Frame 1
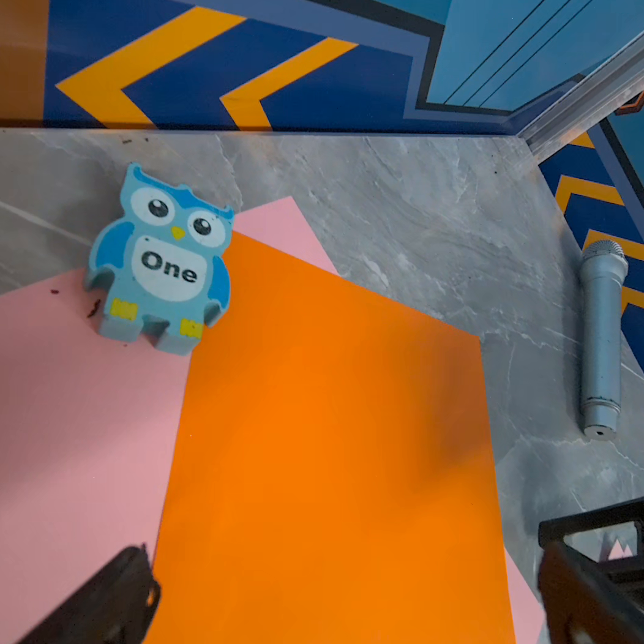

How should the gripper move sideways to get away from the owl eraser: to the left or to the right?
Right
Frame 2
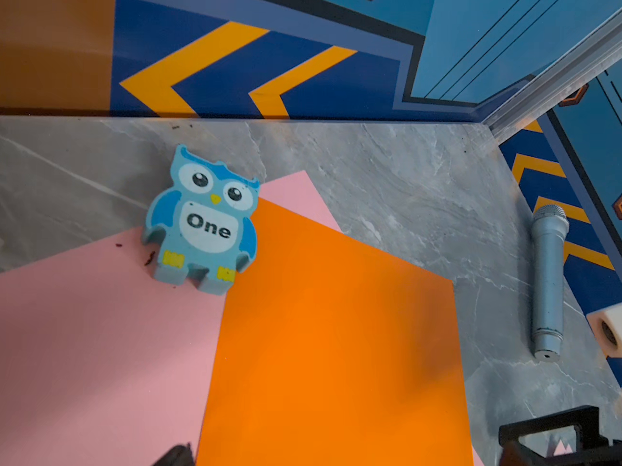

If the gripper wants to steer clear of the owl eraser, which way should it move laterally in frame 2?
Right
